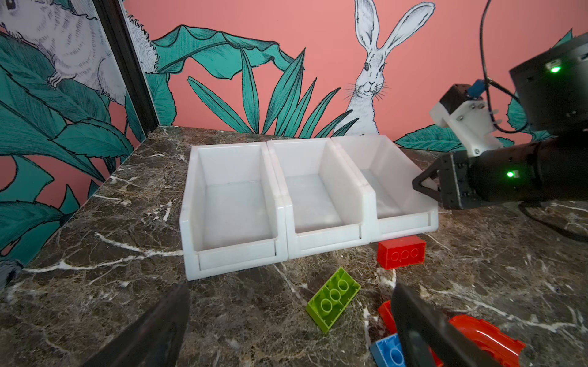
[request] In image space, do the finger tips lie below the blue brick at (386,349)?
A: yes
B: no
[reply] B
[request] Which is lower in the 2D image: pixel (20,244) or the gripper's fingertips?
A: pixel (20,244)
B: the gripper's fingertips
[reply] B
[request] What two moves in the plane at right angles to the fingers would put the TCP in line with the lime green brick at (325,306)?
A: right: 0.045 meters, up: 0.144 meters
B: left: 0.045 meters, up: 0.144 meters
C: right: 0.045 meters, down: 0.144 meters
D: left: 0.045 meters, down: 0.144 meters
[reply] C
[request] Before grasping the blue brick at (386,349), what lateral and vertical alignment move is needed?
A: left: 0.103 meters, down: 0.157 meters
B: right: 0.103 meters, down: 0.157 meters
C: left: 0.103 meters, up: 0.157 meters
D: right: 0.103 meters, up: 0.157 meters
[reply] B
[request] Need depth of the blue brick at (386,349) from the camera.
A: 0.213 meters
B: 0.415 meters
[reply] A
